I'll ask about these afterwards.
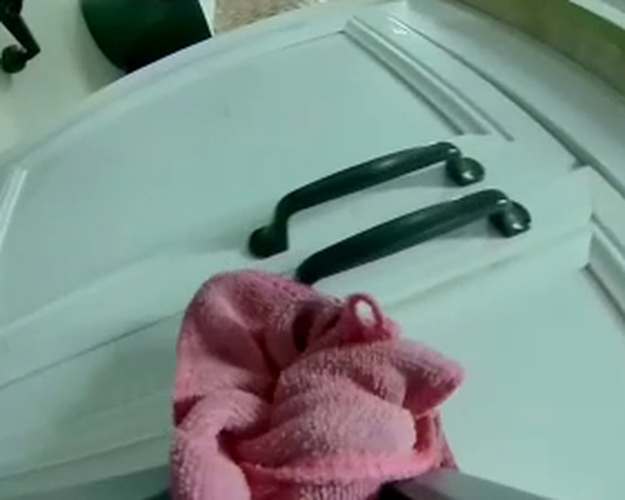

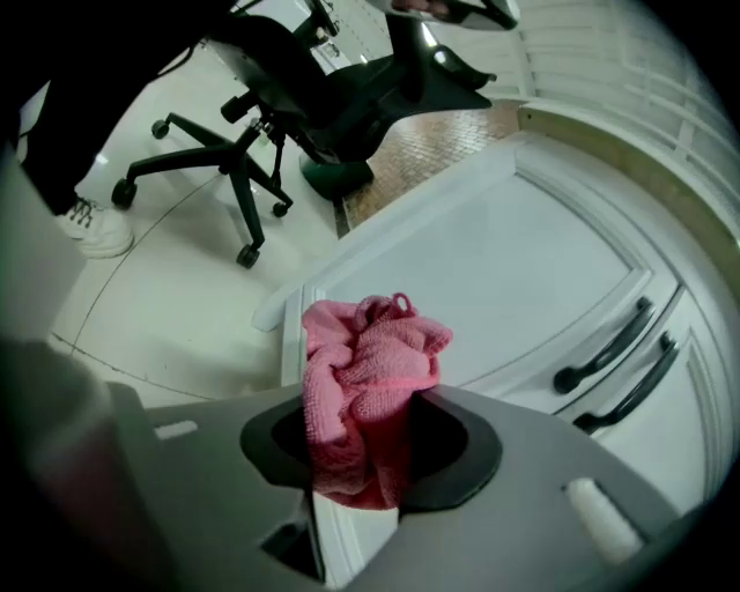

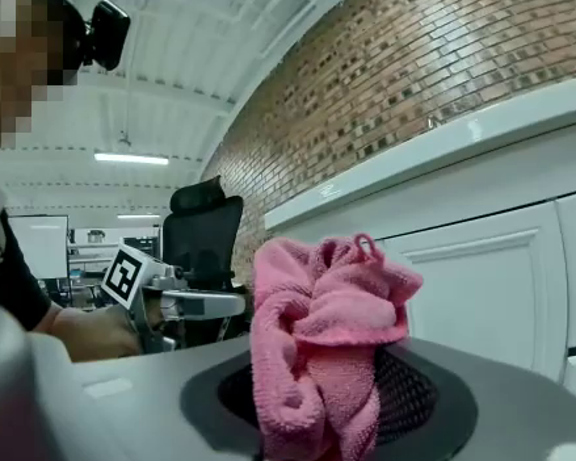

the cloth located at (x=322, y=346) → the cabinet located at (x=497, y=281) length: 12 in
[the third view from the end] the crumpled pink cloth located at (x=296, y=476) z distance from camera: 3 in
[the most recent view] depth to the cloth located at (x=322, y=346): 3 in
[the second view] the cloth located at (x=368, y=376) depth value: 3 in
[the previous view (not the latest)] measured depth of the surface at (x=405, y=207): 10 in
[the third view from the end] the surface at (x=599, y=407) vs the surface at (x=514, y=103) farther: The surface at (x=514, y=103)
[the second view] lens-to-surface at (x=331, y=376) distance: 3 in
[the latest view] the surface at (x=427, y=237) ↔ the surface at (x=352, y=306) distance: 11 in
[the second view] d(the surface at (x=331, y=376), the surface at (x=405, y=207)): 10 in
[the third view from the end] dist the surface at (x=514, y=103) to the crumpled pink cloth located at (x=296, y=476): 10 in
